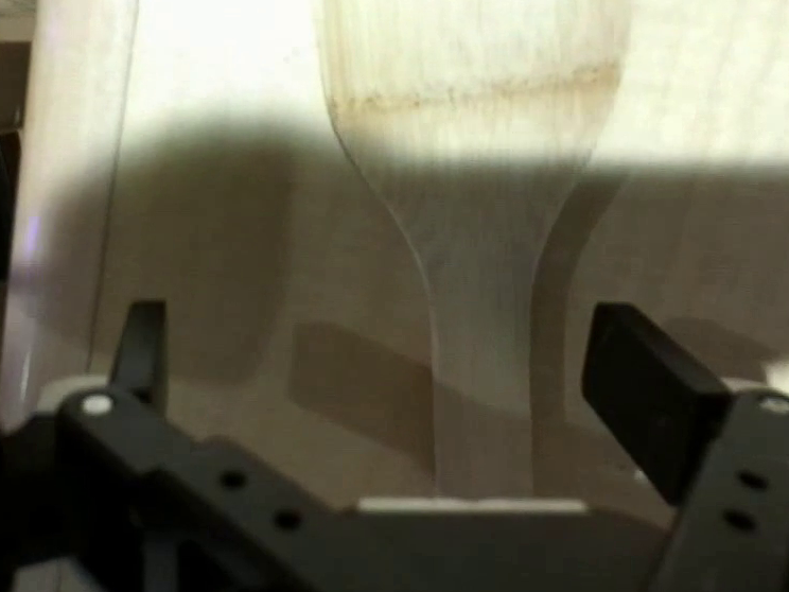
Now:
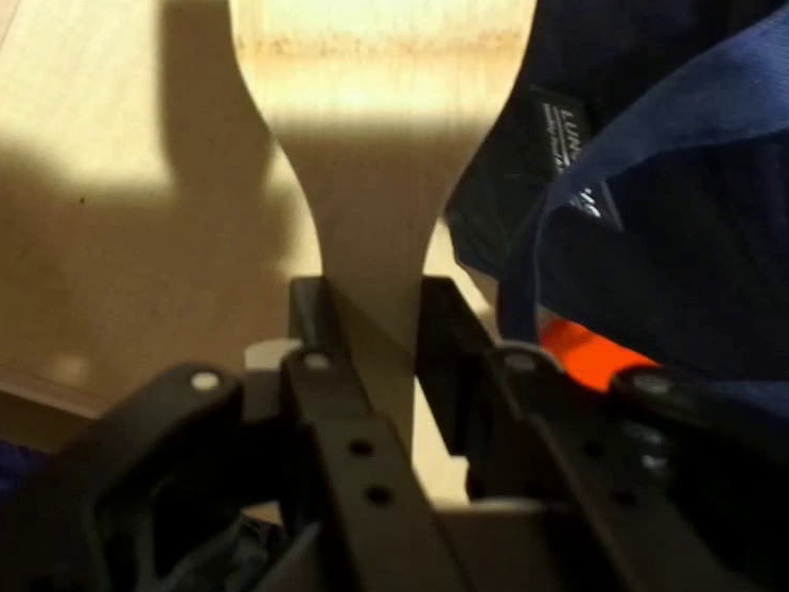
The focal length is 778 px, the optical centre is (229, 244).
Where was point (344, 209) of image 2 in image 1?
moved
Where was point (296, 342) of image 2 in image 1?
on the gripper
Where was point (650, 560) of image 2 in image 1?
on the gripper
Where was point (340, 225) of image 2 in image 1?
moved
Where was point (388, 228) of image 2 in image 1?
moved
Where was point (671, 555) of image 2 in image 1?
on the gripper
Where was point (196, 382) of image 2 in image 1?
on the gripper
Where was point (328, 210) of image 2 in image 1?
moved
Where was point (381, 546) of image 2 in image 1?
on the gripper
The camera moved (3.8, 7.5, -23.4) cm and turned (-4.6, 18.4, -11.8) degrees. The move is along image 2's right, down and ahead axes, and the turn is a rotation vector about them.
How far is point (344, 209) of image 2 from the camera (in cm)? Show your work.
Same point in image 1: it moved, so can't triangulate
Depth ~ 15.9 cm
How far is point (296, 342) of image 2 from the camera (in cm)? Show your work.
Same point in image 1: it moves with the camera, so can't triangulate
Depth ~ 14.5 cm
